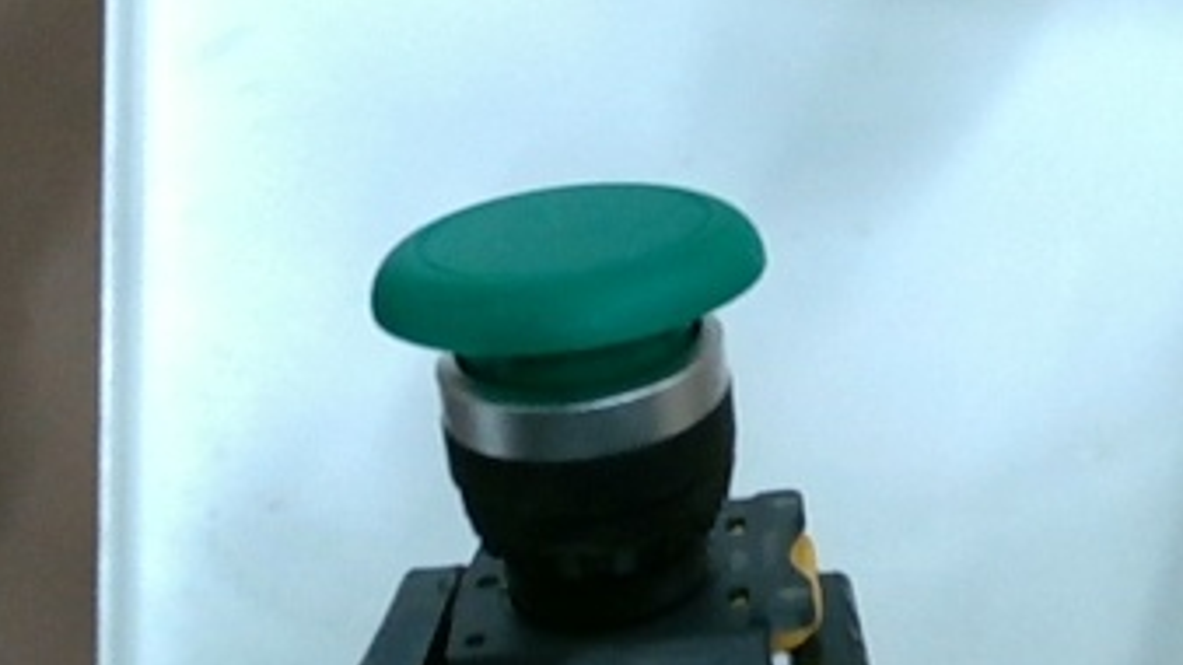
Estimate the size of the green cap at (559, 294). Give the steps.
True span ≈ 3.8 cm
Endpoints: (392, 332), (761, 250)
Span in pixels = √((761 - 392)² + (332 - 250)²) = 378 px
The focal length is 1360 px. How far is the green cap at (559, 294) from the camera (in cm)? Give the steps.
Depth = focal length × true span / span in pixels = 1360 × 3.8 / 378 = 13.7 cm
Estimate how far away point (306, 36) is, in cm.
22.6
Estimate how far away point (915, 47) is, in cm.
24.9
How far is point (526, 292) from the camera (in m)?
0.133
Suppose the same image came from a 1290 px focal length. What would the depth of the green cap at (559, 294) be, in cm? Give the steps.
Depth = focal length × true span / span in pixels = 1290 × 3.8 / 378 = 13.0 cm
